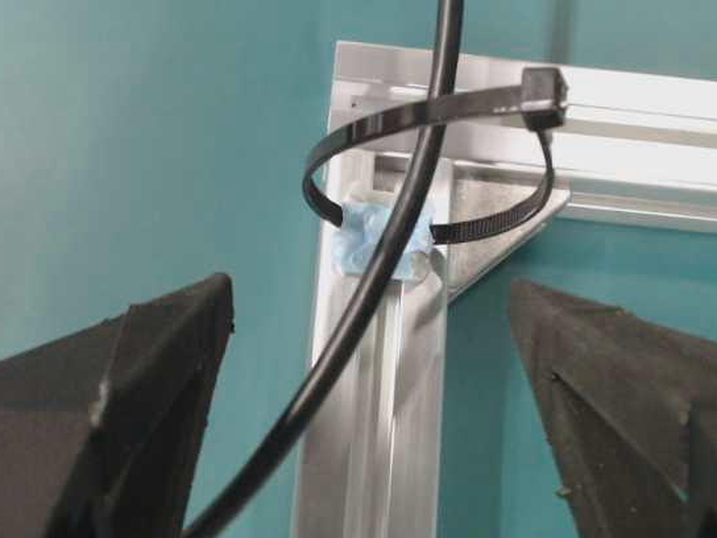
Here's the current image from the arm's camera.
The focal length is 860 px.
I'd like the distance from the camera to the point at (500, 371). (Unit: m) I'd say 0.210 m.
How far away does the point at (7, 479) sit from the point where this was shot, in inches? The depth is 2.8 in.
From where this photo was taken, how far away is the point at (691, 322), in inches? The point at (691, 322) sits about 8.6 in away.
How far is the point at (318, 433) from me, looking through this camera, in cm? It's about 17.6 cm away.
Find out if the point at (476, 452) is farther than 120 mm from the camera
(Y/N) Y
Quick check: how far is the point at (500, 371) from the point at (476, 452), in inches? roughly 0.8 in
